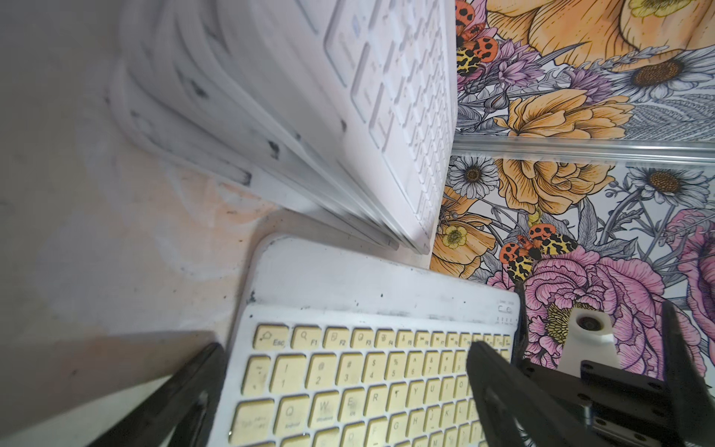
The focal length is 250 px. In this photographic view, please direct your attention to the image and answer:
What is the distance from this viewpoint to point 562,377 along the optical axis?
238 millimetres

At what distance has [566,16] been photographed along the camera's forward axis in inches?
13.49

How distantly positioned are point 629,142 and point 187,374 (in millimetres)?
826

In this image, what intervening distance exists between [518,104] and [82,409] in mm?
675

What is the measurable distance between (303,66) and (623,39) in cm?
53.4

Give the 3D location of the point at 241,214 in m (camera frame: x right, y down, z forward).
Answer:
(-0.041, -0.001, 0.094)

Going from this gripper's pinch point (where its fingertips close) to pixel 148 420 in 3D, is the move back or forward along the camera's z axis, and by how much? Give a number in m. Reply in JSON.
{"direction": "back", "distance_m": 0.034}

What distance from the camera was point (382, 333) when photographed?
151 mm

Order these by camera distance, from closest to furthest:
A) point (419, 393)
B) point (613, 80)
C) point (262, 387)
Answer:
point (262, 387), point (419, 393), point (613, 80)

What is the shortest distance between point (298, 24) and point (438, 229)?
0.686 m

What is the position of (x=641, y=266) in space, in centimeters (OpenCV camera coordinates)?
(60.3, 9.7, 51.7)

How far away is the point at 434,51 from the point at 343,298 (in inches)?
5.57

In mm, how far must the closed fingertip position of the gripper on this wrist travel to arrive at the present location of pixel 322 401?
47

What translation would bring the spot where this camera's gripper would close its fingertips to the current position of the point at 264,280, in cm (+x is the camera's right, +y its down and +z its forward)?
(-3.5, -2.6, 0.7)

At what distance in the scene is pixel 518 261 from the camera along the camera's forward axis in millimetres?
602

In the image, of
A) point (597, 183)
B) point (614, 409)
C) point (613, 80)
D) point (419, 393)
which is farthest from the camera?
point (597, 183)

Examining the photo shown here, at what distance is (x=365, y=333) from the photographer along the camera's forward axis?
5.59 inches

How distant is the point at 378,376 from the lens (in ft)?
0.489

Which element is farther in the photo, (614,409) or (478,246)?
(478,246)

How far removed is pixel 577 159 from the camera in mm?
591

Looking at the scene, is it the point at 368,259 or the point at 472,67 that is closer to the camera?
the point at 368,259

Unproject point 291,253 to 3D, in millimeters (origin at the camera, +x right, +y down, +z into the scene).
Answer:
(-26, 15, 110)

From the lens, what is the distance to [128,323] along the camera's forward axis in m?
0.067

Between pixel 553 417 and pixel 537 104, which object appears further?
pixel 537 104

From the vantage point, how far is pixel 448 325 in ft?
0.621

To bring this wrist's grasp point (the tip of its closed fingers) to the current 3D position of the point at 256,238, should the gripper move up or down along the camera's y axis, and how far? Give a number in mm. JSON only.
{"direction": "up", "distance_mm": 42}

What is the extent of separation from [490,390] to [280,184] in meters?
0.103
